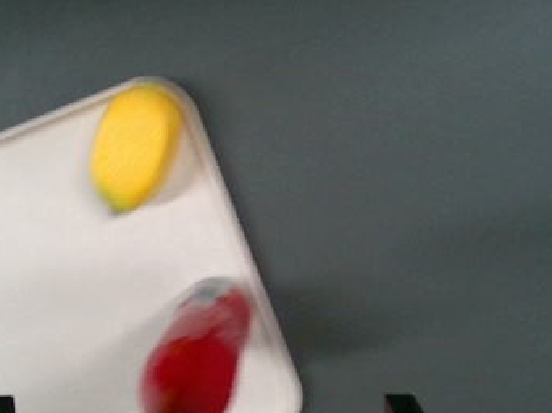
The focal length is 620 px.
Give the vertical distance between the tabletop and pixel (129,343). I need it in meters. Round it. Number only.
0.00

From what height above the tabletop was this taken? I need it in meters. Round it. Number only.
0.42

